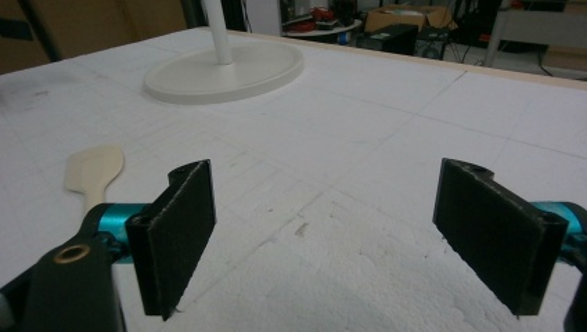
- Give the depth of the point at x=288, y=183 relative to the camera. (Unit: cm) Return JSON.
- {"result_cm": 20.2}
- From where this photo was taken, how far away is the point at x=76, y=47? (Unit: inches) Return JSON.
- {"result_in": 52.4}
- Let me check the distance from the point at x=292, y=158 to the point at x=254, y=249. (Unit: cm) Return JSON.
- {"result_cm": 8.6}
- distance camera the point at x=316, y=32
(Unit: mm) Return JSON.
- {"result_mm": 2277}
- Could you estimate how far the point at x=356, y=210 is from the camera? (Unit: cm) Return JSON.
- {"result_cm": 17.5}
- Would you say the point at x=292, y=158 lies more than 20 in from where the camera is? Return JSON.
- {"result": false}
